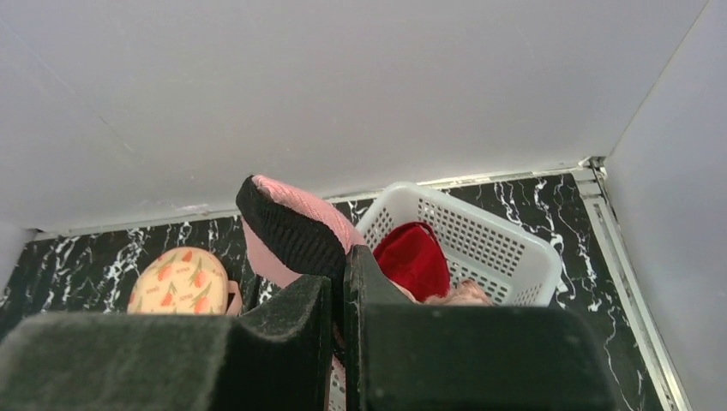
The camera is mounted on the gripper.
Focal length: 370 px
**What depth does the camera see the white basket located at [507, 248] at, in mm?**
515 millimetres

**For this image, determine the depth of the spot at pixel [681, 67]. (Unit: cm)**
44.3 centimetres

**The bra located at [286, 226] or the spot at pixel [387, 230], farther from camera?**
The spot at pixel [387, 230]

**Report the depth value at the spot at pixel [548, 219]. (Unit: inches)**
23.7 inches

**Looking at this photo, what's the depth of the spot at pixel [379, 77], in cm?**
49.6 centimetres

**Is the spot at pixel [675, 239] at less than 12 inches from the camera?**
No

